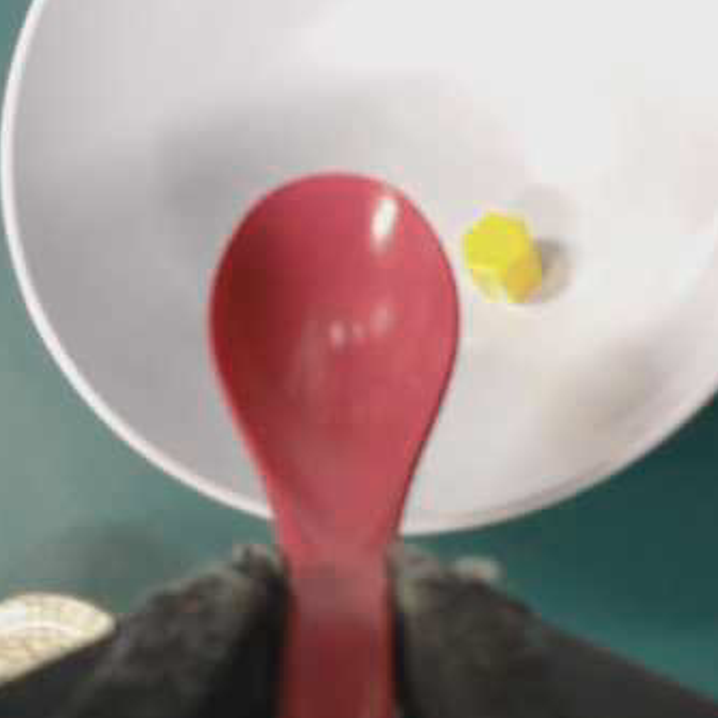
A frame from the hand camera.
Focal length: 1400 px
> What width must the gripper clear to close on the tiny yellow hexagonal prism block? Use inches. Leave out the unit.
0.7
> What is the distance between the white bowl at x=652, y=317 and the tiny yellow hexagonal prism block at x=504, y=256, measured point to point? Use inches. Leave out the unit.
1.3
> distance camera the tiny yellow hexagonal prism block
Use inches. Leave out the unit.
11.6
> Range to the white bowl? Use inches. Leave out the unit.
11.1
